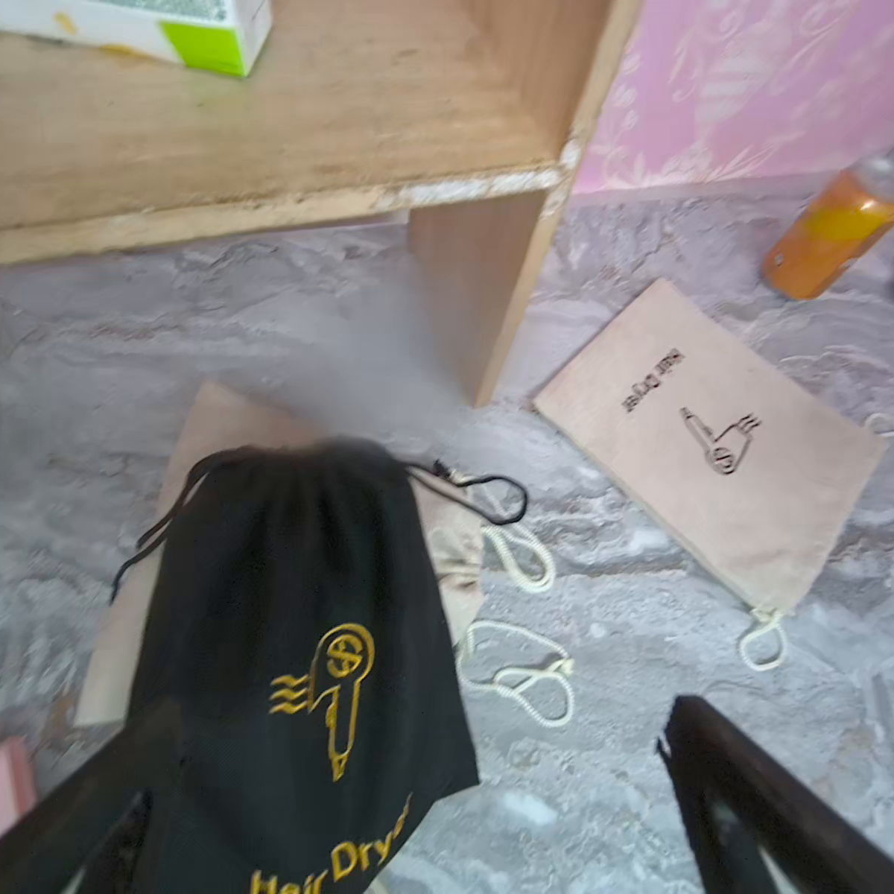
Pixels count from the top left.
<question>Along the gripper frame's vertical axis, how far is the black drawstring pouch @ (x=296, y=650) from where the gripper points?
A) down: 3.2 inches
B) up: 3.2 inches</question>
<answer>A) down: 3.2 inches</answer>
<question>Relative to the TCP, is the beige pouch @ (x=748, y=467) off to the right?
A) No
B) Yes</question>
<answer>B) Yes</answer>
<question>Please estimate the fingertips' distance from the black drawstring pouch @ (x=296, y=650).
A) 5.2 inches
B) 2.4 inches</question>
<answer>A) 5.2 inches</answer>
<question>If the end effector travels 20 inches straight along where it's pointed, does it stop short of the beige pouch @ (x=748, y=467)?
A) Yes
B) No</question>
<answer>B) No</answer>
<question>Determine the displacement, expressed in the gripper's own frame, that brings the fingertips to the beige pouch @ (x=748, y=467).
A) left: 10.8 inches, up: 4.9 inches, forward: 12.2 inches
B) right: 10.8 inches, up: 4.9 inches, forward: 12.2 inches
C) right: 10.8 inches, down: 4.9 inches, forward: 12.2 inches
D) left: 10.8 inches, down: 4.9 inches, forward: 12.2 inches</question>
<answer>C) right: 10.8 inches, down: 4.9 inches, forward: 12.2 inches</answer>
